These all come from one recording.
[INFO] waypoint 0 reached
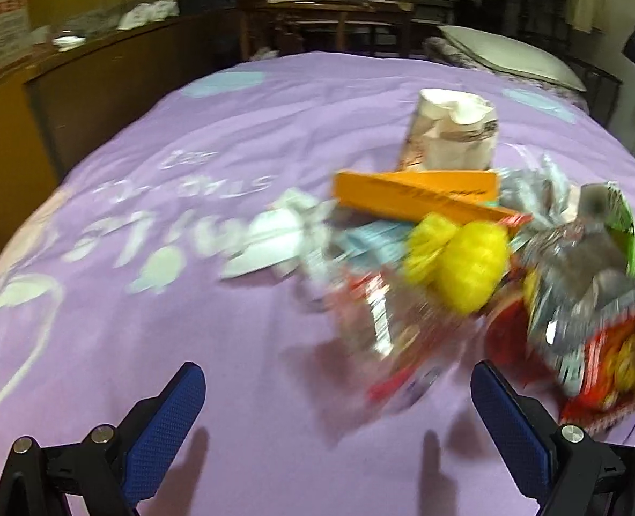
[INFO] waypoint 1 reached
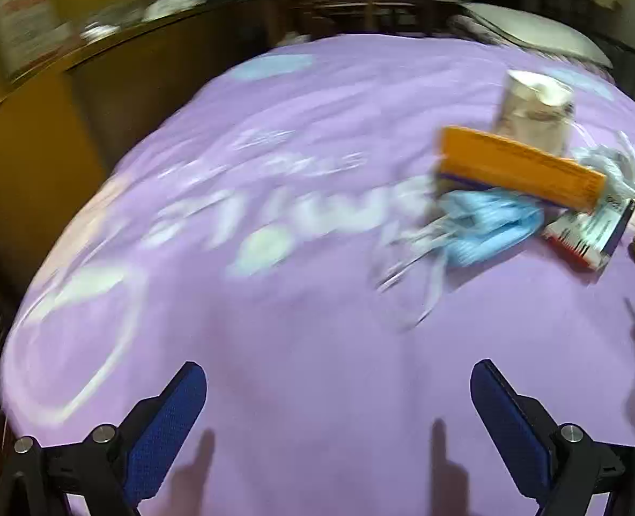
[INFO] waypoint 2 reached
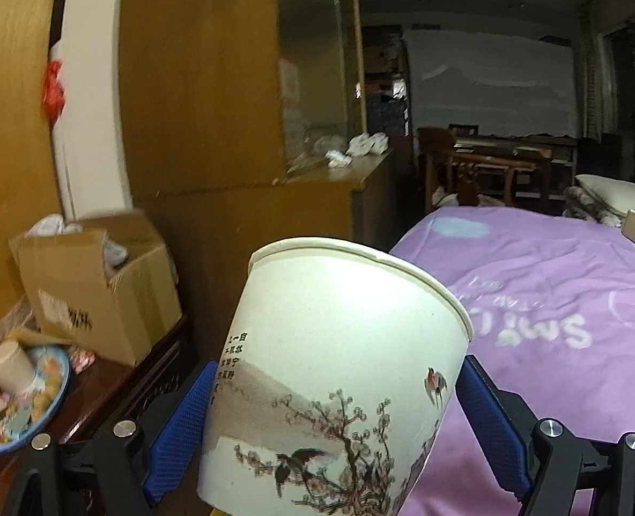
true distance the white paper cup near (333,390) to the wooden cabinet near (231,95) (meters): 0.596
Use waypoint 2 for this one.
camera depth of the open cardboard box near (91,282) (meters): 0.473
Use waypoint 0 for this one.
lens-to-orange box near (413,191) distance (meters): 0.161
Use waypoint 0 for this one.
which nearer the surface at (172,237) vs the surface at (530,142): surface at (172,237)
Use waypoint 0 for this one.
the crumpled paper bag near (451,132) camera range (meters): 0.201
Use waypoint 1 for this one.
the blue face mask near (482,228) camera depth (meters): 0.165
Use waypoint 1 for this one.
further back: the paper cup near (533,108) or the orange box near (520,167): paper cup
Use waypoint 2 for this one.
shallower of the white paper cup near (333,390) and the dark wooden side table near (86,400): white paper cup
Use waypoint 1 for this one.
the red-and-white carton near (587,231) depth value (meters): 0.155
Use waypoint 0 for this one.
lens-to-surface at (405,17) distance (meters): 1.460
